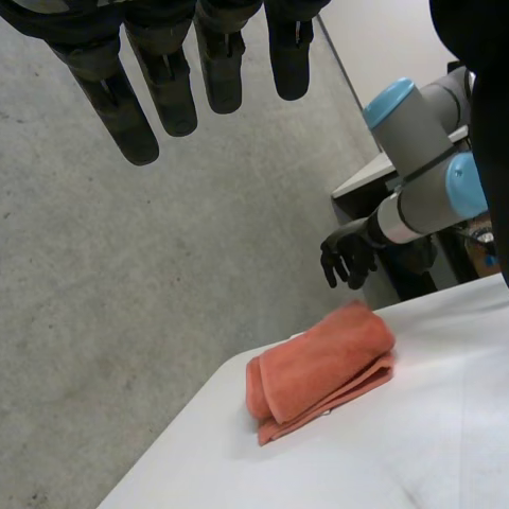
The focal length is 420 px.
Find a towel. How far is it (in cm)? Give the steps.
Location: (320, 372)
Edges: (247, 406), (390, 331)
Size in pixels = √((390 - 247)² + (406 - 331)²) = 161 px
Physical size ≈ 22.3 cm
Distance = focal length × physical size / size in pixels = 420 × 22.3 / 161 = 58.2 cm
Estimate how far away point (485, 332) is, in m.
0.527
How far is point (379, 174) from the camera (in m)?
1.671
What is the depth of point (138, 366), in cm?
74.8
